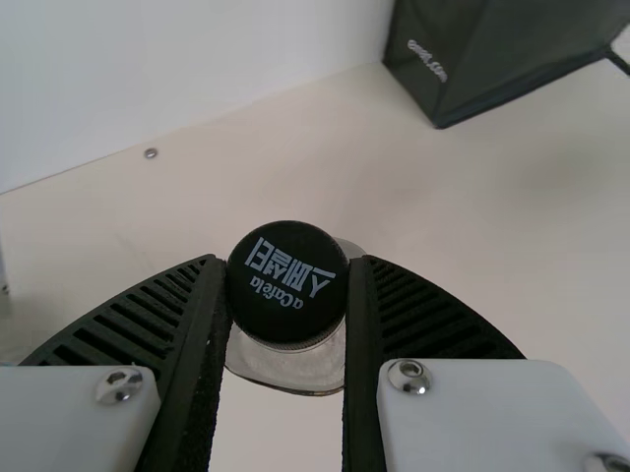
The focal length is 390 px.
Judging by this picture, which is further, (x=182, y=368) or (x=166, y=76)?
(x=166, y=76)

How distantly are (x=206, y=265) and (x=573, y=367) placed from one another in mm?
370

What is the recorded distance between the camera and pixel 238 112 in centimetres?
46.5

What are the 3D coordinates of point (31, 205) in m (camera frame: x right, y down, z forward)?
(-0.304, -0.027, 0.407)

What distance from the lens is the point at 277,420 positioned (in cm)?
32.4

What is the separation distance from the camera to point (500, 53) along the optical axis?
0.398m

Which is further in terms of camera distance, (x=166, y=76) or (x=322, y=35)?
(x=322, y=35)

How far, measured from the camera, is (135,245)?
1.279 feet

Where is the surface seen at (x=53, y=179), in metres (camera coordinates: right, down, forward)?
(-0.290, -0.056, 0.421)

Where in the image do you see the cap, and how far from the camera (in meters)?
[287,295], 0.114 meters

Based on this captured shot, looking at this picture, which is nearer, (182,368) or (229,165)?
(182,368)

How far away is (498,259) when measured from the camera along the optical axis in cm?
38.9

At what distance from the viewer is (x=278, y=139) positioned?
450 mm

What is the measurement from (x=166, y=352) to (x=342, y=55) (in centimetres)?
46.7

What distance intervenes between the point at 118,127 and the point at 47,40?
0.353 feet

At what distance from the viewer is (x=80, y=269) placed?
0.378m

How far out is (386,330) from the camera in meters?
0.090
